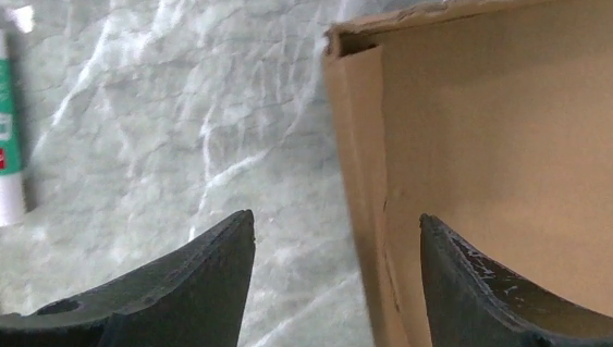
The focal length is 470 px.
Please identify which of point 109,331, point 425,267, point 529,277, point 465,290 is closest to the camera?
point 109,331

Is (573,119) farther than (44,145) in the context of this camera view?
No

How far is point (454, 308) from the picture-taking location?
9.5cm

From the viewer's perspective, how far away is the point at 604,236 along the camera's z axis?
0.617 ft

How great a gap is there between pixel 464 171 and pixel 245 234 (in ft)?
0.32

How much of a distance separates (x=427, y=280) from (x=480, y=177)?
72 millimetres

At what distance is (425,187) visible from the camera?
18.9 centimetres

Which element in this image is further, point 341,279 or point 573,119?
point 341,279

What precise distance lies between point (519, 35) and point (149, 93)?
15.3cm

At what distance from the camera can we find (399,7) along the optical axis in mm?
187

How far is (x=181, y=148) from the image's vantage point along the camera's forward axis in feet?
0.69

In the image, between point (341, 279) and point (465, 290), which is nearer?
point (465, 290)

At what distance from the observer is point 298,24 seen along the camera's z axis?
194mm

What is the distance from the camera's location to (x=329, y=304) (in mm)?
216

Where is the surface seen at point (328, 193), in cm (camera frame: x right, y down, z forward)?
(1.0, 0.9, 20.6)

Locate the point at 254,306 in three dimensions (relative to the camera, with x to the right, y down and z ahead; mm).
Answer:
(-23, 61, 220)

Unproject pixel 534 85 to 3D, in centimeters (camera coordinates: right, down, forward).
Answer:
(8.9, -3.4, 17.4)

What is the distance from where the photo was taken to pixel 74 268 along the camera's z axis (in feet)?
0.75

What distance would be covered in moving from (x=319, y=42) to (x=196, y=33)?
51 millimetres

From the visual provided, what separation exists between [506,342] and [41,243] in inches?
8.68

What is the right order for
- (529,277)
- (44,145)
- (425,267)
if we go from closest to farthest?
(425,267) → (529,277) → (44,145)

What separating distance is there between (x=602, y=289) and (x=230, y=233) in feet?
0.56

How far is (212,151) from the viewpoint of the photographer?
0.21 m
